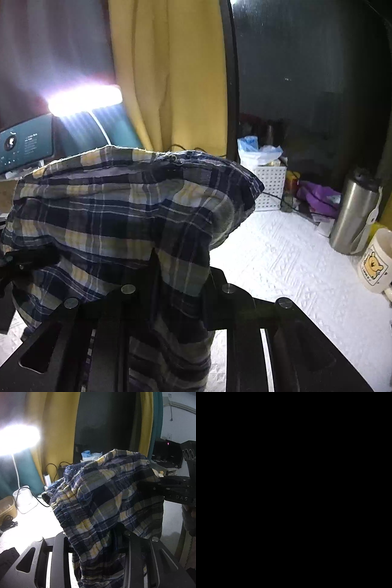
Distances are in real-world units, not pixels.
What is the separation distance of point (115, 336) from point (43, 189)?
0.440ft

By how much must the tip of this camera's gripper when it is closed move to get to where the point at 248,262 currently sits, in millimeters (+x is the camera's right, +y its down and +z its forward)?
(105, 70, 176)

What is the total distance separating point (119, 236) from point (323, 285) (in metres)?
0.32

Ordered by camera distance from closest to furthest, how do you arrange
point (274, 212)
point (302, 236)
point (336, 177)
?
point (302, 236), point (274, 212), point (336, 177)

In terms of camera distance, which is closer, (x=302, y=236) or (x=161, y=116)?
(x=302, y=236)

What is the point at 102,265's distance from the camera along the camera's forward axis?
0.352 ft

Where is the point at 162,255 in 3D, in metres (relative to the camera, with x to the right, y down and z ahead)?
(-0.018, 0.033, 0.096)

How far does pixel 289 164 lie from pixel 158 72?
43.7 cm

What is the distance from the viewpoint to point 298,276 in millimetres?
261

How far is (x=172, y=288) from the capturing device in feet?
0.28

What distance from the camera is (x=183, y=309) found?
0.268 feet

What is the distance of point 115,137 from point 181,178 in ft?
1.24

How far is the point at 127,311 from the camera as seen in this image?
0.209 feet

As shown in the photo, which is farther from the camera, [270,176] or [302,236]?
[270,176]

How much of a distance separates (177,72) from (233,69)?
0.432 ft

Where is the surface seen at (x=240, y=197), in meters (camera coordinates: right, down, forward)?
(0.028, 0.000, 0.112)

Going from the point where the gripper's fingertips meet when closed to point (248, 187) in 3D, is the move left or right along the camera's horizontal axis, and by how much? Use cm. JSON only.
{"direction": "right", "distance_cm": 4.4}

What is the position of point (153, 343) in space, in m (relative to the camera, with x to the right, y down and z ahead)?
(-0.021, 0.080, 0.076)

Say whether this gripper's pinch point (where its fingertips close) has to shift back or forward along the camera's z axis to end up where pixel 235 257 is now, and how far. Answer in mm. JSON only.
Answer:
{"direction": "forward", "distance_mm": 188}

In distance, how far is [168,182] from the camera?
12.0 cm

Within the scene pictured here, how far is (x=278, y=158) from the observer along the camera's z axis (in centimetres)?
37.9

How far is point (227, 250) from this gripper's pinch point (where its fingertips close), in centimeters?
22.4

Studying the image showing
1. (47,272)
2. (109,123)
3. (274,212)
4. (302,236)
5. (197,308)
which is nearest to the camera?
(197,308)

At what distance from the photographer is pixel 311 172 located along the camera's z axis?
0.49m

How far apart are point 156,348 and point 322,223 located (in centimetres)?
43.0

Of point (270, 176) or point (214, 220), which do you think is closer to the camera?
point (214, 220)

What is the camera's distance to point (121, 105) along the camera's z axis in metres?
0.35
